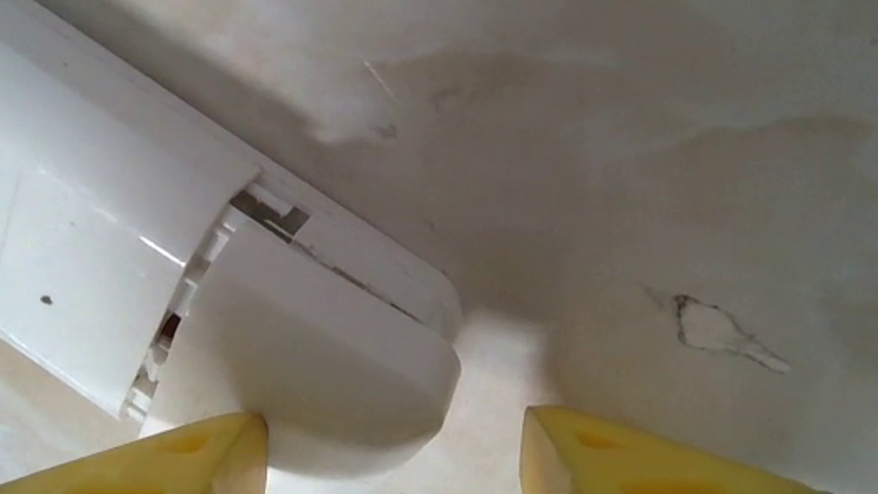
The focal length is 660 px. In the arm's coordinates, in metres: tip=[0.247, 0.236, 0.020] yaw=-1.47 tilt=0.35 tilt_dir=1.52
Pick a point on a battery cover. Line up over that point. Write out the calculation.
Battery cover: at (339, 358)
Where the gripper would land: (394, 438)
Offset right in the image ≈ -0.005 m
Offset up in the image ≈ 0.016 m
Image right, in the arm's axes = (cos(yaw), sin(yaw)) = (cos(-1.47), sin(-1.47)) = (0.101, -0.995)
Image up, in the arm's axes = (-sin(yaw), cos(yaw)) = (0.995, 0.101)
Move = offset right · image right + offset up · image up = -0.005 · (0.101, -0.995) + 0.016 · (0.995, 0.101) = (0.015, 0.007) m
New position = tip + move = (0.247, 0.236) + (0.015, 0.007) = (0.262, 0.243) m
Distance to move = √(0.015² + 0.007²) = 0.017 m
Lined up already (within 0.02 m)? 0.017 < 0.02, so yes
